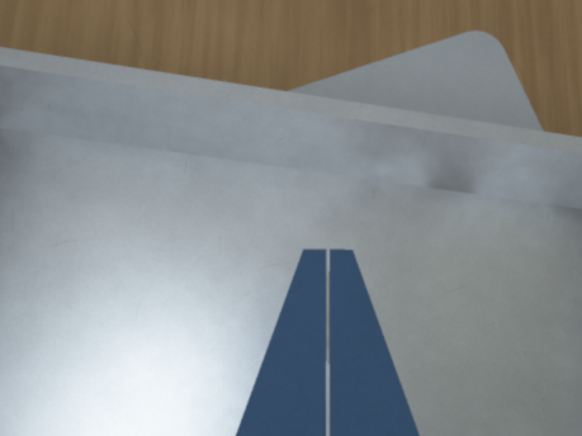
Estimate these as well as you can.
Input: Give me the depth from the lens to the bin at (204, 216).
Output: 21.5 cm.
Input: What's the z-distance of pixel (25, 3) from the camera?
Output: 23.4 cm.
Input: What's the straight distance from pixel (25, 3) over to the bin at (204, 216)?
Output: 12.3 cm.
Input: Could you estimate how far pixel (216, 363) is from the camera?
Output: 20.5 cm.
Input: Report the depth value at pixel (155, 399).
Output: 20.1 cm.
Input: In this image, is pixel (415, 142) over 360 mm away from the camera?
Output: No.
